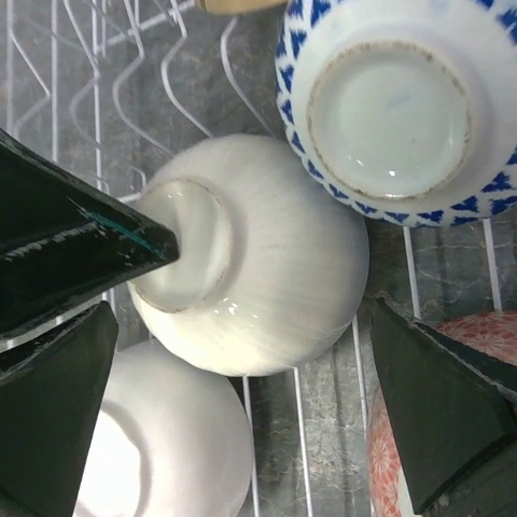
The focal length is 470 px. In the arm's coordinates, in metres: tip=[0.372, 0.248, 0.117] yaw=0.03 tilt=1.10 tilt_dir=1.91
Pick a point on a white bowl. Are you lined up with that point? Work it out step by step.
White bowl: at (247, 307)
Spot straight below the gripper: (286, 313)
Offset right in the picture ≈ -0.014 m
Offset up in the picture ≈ 0.002 m
Picture right, in the arm's axes = (cos(yaw), sin(yaw)) = (cos(0.03), sin(0.03)) = (1.000, 0.030)
Picture up, in the arm's axes = (-sin(yaw), cos(yaw)) = (-0.030, 1.000)
Move = offset right · picture right + offset up · picture up = -0.014 · (1.000, 0.030) + 0.002 · (-0.030, 1.000) = (-0.014, 0.002) m
Target = tip + move = (0.372, 0.248) + (-0.014, 0.002) = (0.358, 0.250) m
Length of the move = √((-0.014)² + 0.002²) = 0.014 m
Lined up (within 0.02 m)? 0.014 < 0.02, so yes
